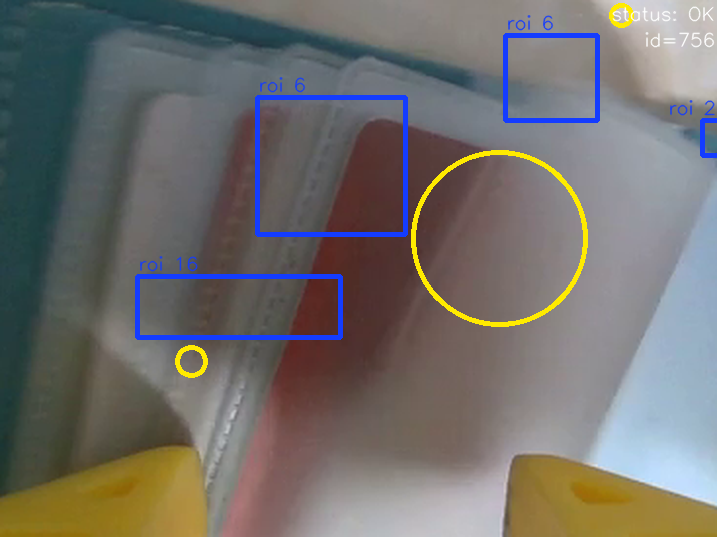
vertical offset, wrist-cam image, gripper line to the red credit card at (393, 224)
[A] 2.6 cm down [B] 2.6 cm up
B
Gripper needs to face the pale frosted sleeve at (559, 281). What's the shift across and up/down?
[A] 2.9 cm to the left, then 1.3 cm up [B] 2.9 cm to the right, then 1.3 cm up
B
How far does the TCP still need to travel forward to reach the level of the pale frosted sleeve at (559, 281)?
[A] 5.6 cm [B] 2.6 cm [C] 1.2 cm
B
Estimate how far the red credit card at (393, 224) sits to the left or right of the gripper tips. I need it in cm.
0.5 cm to the right
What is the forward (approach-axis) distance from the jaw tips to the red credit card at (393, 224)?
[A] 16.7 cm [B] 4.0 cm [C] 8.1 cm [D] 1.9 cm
D
